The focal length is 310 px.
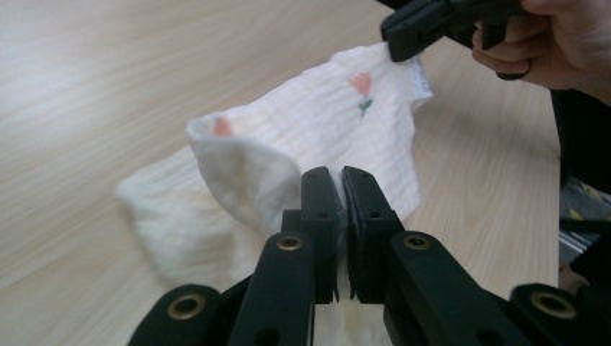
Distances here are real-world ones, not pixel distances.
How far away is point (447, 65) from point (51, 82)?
42.6 centimetres

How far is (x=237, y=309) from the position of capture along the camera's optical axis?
0.063 m

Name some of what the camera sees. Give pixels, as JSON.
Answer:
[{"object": "cloth", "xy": [310, 123]}]

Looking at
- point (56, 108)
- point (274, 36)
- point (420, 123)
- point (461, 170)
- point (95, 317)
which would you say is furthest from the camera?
point (274, 36)

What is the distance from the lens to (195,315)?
0.054m

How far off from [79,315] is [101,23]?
0.267 metres

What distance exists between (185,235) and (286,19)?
1.008ft

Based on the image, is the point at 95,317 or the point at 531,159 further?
the point at 531,159

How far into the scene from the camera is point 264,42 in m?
0.339

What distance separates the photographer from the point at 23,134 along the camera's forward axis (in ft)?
0.653

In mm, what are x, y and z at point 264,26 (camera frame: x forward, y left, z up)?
(362, 48, 170)

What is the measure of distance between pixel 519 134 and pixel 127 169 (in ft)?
1.261

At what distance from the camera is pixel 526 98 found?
16.06 inches

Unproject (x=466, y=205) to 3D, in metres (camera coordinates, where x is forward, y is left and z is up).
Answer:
(0.255, -0.131, -0.026)

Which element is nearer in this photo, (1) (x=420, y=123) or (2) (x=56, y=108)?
(2) (x=56, y=108)

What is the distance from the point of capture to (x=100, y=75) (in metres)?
0.248

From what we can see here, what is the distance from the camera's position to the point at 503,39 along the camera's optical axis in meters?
0.221

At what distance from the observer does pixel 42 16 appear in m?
0.277
